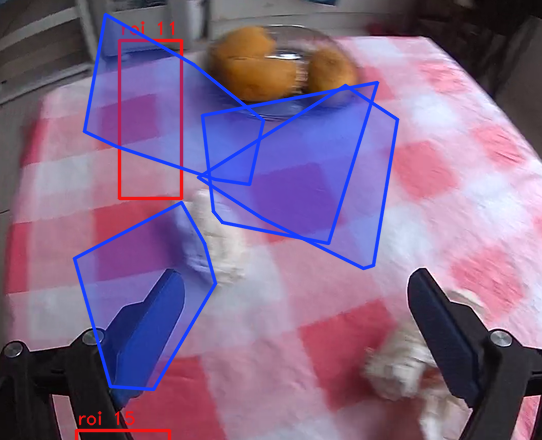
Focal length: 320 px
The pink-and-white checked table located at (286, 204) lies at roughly 217 mm from the camera.
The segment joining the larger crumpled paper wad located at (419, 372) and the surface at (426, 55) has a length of 369 mm.
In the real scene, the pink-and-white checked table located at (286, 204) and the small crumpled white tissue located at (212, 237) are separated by 60 mm, point to point.
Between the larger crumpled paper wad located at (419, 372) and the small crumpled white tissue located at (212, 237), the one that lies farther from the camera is the small crumpled white tissue.
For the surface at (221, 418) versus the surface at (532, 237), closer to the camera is the surface at (221, 418).
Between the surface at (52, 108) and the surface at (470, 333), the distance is 347 mm.
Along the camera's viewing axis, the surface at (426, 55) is 329 mm out.
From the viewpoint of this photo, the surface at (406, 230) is 212 mm away.
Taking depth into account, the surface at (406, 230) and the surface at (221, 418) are 173 mm apart.
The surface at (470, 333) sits 71 mm from the camera.
